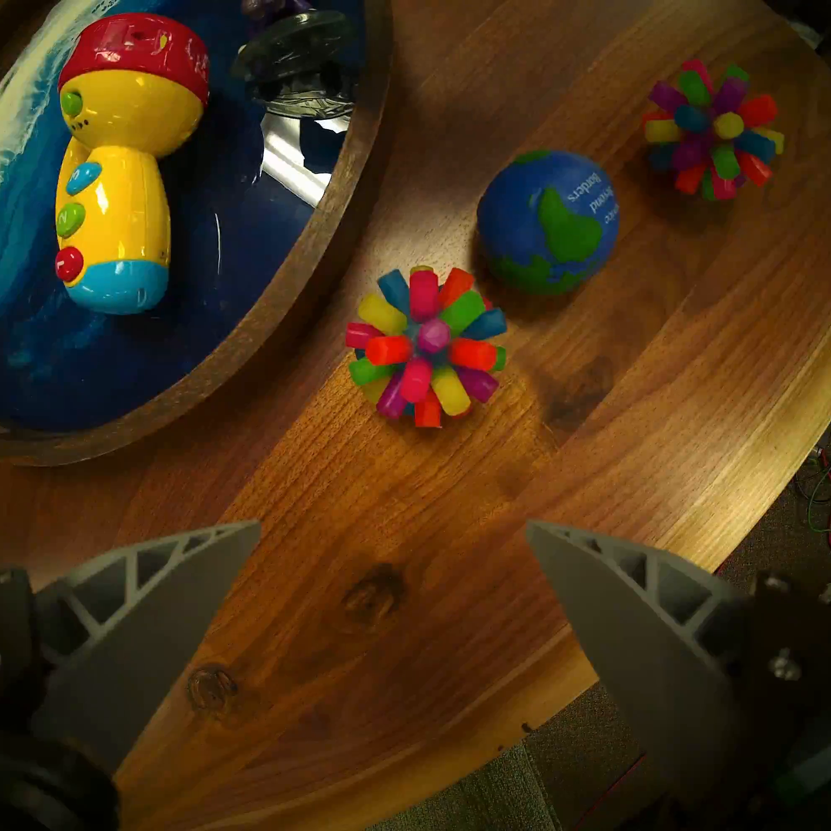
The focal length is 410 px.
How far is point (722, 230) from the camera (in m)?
0.203
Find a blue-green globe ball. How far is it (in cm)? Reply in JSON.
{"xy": [546, 212], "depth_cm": 15.4}
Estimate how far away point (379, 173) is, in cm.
20.8
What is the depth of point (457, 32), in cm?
20.4
